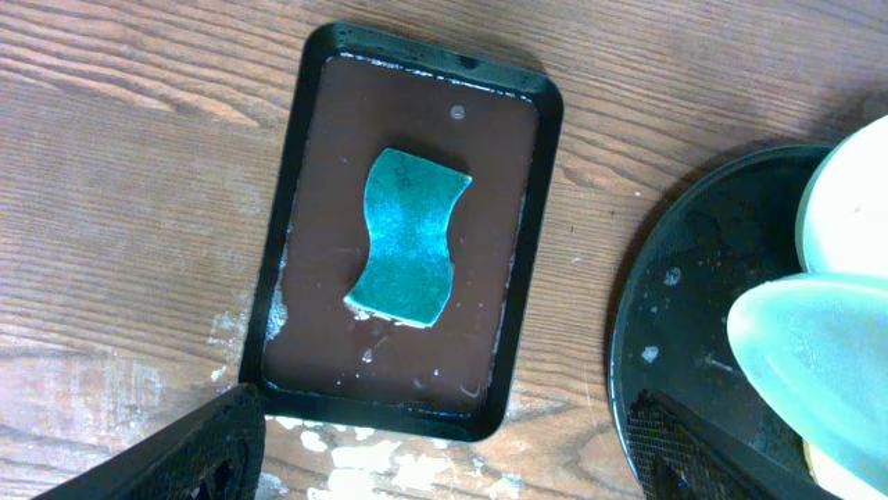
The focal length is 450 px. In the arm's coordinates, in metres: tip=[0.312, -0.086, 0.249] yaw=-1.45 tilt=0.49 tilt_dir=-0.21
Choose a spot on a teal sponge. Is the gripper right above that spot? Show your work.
Teal sponge: at (404, 238)
Going straight down, the gripper lands at: (390, 298)
Offset right in the image ≈ 0.011 m
Offset up in the image ≈ 0.045 m
Image right, in the arm's axes = (cos(yaw), sin(yaw)) = (cos(-1.45), sin(-1.45)) = (0.121, -0.993)
Image up, in the arm's axes = (-sin(yaw), cos(yaw)) = (0.993, 0.121)
Move = offset right × image right + offset up × image up = 0.011 × (0.121, -0.993) + 0.045 × (0.993, 0.121) = (0.046, -0.005) m
Goal = tip + move = (0.312, -0.086) + (0.046, -0.005) = (0.358, -0.091) m
Length of the move = √(0.046² + (-0.005)²) = 0.046 m
Lined up (within 0.02 m)? 0.046 ≥ 0.02, so no
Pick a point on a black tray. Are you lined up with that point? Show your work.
Black tray: at (695, 334)
Going straight down, the gripper lands at: (390, 298)
Offset right in the image ≈ 0.260 m
Offset up in the image ≈ -0.034 m
Image right, in the arm's axes = (cos(yaw), sin(yaw)) = (cos(-1.45), sin(-1.45)) = (0.121, -0.993)
Image up, in the arm's axes = (-sin(yaw), cos(yaw)) = (0.993, 0.121)
Move = offset right × image right + offset up × image up = 0.260 × (0.121, -0.993) + (-0.034) × (0.993, 0.121) = (-0.002, -0.262) m
Goal = tip + move = (0.312, -0.086) + (-0.002, -0.262) = (0.310, -0.348) m
Length of the move = √((-0.002)² + (-0.262)²) = 0.262 m
Lined up (within 0.02 m)? 0.262 ≥ 0.02, so no
